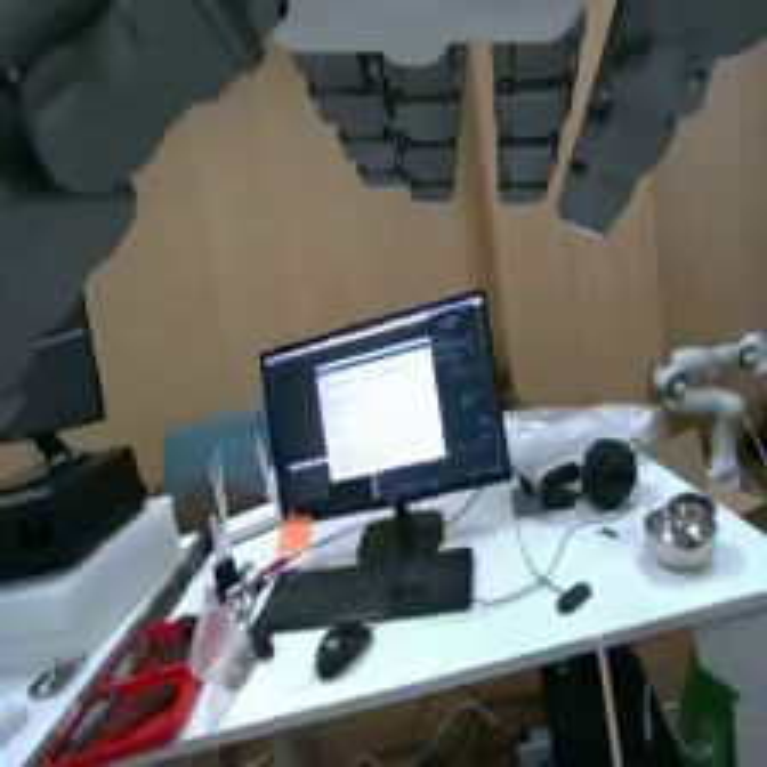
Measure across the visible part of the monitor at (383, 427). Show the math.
Actual size ≈ 53.3 cm
Edge pixels: (273, 443), (500, 411)
Apparent size = √((500 − 273)² + (443 − 411)²) = 229 px
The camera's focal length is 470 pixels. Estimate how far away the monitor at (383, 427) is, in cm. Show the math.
Depth = focal length × actual size / apparent size = 470 × 53.3 / 229 = 109.4 cm
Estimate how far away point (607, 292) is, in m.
2.54
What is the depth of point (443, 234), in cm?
270.8
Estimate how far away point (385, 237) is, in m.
2.72
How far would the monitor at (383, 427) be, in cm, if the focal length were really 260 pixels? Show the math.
Depth = focal length × actual size / apparent size = 260 × 53.3 / 229 = 60.5 cm
